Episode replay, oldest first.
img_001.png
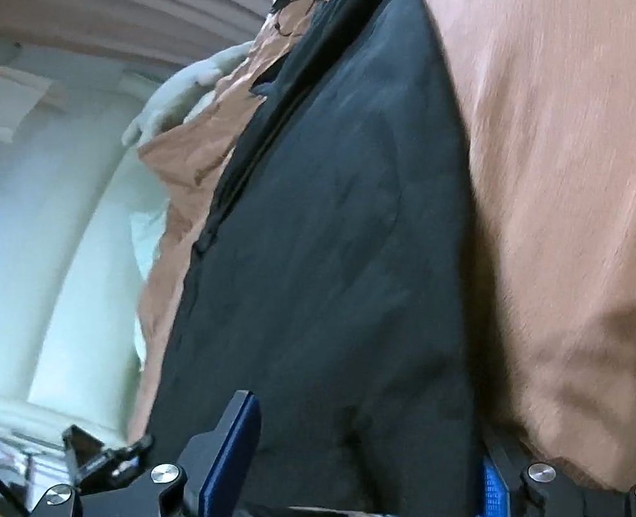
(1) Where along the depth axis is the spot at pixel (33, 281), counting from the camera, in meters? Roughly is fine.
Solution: The spot at pixel (33, 281) has a depth from the camera of 1.2 m.
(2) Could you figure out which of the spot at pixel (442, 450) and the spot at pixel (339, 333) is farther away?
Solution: For the spot at pixel (442, 450) versus the spot at pixel (339, 333), the deeper object is the spot at pixel (339, 333).
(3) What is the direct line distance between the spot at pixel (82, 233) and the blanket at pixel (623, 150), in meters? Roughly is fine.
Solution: As the crow flies, the spot at pixel (82, 233) to the blanket at pixel (623, 150) is 1.7 m.
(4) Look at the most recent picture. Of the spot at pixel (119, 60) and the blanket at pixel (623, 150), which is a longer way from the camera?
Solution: Between the blanket at pixel (623, 150) and the spot at pixel (119, 60), the one that lies farther from the camera is the spot at pixel (119, 60).
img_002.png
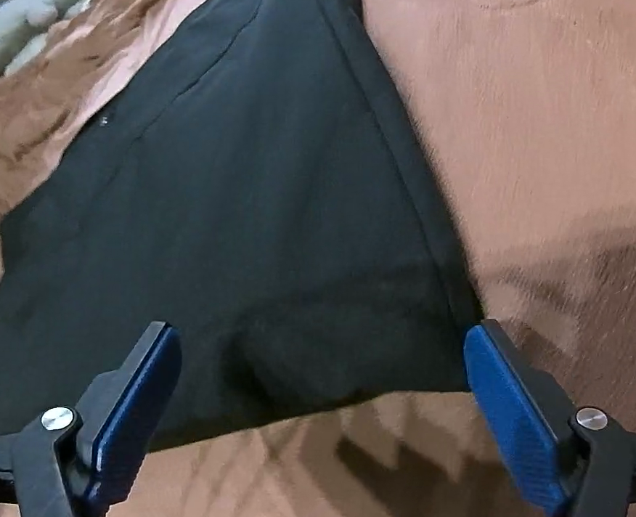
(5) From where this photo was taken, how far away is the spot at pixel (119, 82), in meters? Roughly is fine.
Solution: The distance between the lens and the spot at pixel (119, 82) is 0.6 m.
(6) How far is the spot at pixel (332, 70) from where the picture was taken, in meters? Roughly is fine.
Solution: The spot at pixel (332, 70) sits 0.2 m from the camera.
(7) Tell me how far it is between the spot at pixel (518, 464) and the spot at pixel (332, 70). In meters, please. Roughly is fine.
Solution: Measured in 3D, the distance from the spot at pixel (518, 464) to the spot at pixel (332, 70) is 0.2 m.
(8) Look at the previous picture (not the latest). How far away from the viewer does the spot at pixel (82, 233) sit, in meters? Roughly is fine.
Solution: The spot at pixel (82, 233) appears at a camera distance of 1.4 m.
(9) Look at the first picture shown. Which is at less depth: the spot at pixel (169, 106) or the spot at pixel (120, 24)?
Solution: Of the spot at pixel (169, 106) and the spot at pixel (120, 24), nearest the camera position is the spot at pixel (169, 106).
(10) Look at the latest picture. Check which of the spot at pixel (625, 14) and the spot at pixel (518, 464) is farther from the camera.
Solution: Given the spot at pixel (625, 14) and the spot at pixel (518, 464), the farther one from the lens is the spot at pixel (625, 14).
